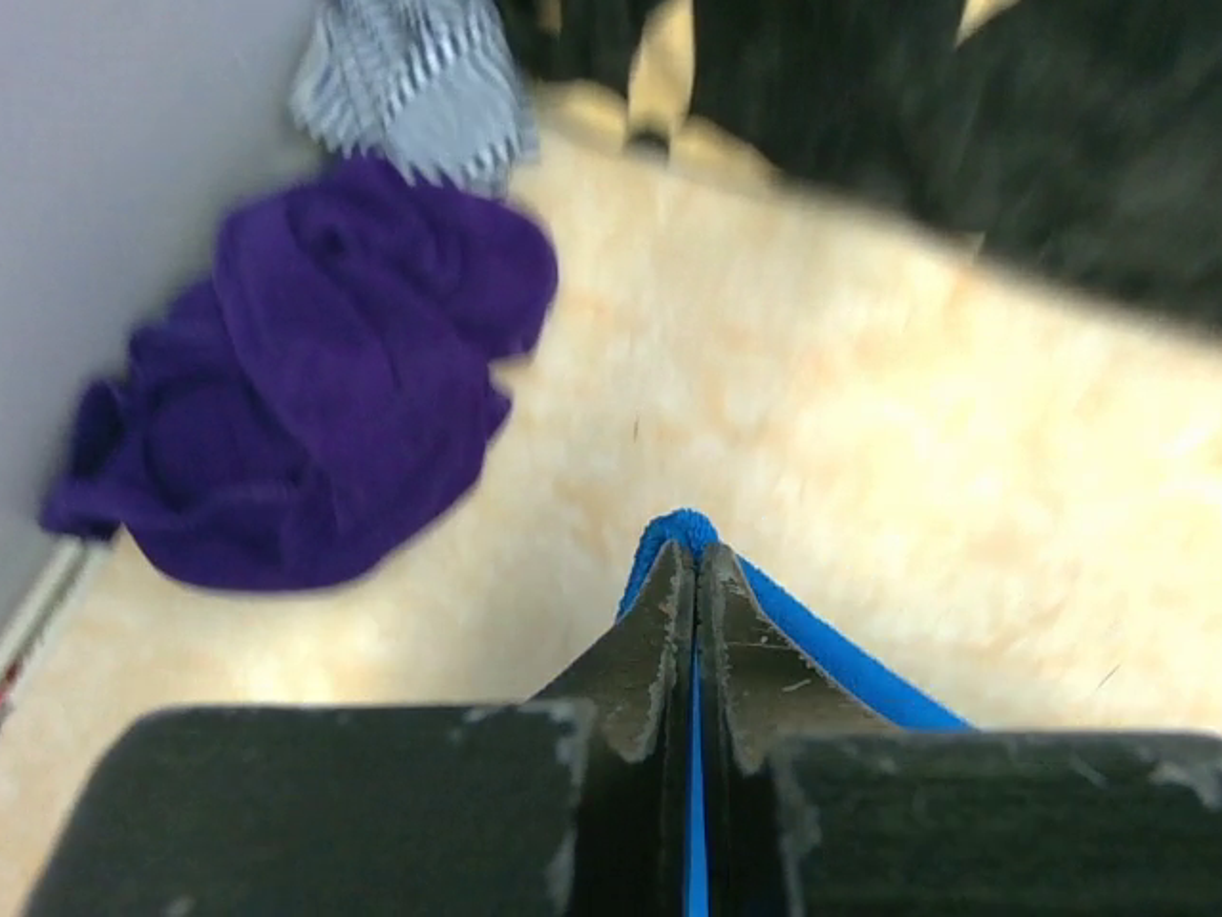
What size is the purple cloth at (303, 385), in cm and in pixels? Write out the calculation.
True span ~ 22.0 cm
Opposite edges: (225, 587), (389, 165)
Span in the image = sqrt((389 - 225)**2 + (587 - 165)**2) = 453 px
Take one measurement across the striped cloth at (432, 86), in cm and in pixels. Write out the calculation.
True span ~ 13.0 cm
Opposite edges: (304, 60), (530, 106)
Span in the image = sqrt((530 - 304)**2 + (106 - 60)**2) = 231 px
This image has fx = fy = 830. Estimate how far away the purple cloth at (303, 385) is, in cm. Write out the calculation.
Distance from the camera = focal length * true span / span in the image = 830 * 22.0 / 453 = 40.3 cm
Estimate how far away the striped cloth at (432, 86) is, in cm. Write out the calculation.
Distance from the camera = focal length * true span / span in the image = 830 * 13.0 / 231 = 46.7 cm
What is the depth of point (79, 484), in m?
0.36
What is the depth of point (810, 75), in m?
0.42
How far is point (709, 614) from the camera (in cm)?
10.8
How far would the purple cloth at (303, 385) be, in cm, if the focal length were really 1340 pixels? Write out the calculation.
Distance from the camera = focal length * true span / span in the image = 1340 * 22.0 / 453 = 65.1 cm
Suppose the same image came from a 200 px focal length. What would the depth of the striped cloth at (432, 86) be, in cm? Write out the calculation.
Distance from the camera = focal length * true span / span in the image = 200 * 13.0 / 231 = 11.3 cm
